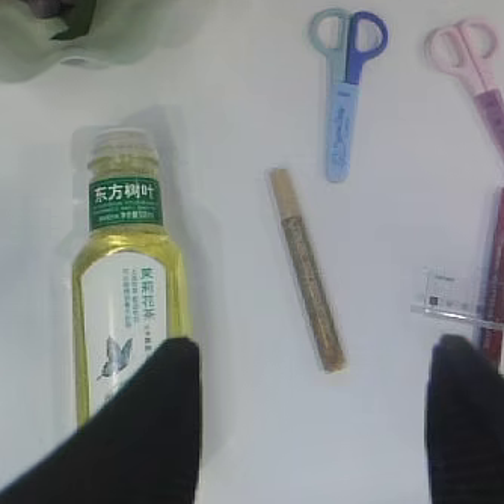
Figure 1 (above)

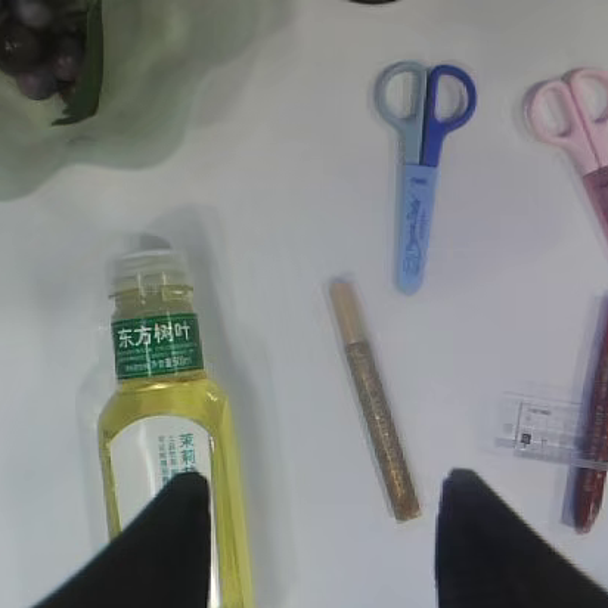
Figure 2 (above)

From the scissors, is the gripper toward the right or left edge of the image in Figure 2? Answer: left
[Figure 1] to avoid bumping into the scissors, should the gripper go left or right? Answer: left
